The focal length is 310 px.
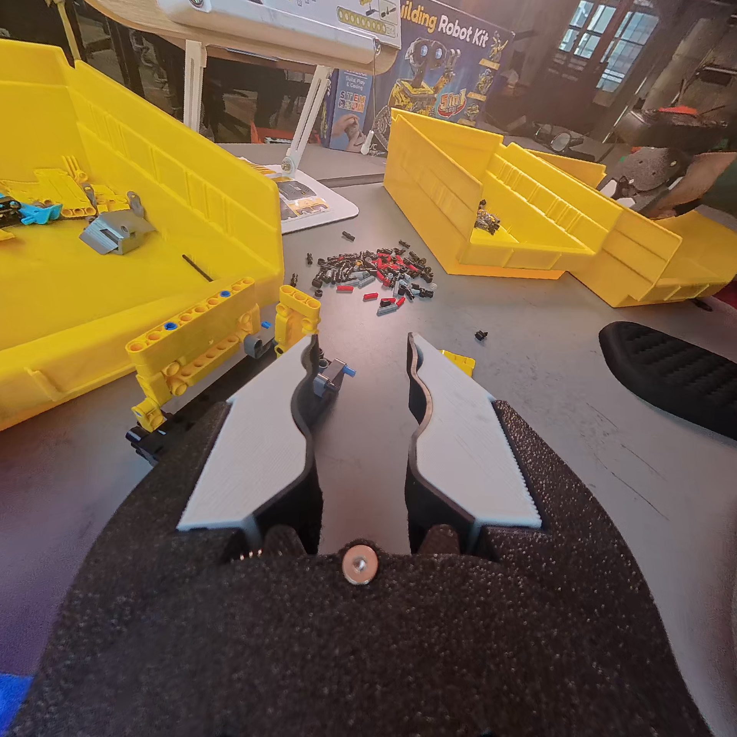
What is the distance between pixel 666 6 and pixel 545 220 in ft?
20.611

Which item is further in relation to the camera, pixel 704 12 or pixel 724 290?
pixel 704 12

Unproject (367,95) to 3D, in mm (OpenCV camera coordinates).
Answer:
(-1, -487, 552)

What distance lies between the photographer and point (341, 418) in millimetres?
211

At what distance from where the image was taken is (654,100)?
156.77 inches

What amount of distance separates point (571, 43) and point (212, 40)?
4516mm

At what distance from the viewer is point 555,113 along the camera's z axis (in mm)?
1802

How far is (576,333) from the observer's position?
0.359 metres

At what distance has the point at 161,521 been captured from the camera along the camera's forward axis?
0.062 meters

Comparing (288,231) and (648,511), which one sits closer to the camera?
(648,511)

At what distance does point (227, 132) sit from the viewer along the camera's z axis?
83.34 inches

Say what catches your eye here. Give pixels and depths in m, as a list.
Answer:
- worktop [538,390]: 0.277 m
- yellow assembly [191,339]: 0.148 m

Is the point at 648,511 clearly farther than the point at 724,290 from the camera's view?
No

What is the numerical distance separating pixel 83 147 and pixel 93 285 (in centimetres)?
18.8

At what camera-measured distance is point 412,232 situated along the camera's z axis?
436 mm

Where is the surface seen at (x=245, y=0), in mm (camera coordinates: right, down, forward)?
(-87, -261, 219)

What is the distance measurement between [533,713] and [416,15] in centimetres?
76.0

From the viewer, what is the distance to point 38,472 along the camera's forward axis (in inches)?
5.96
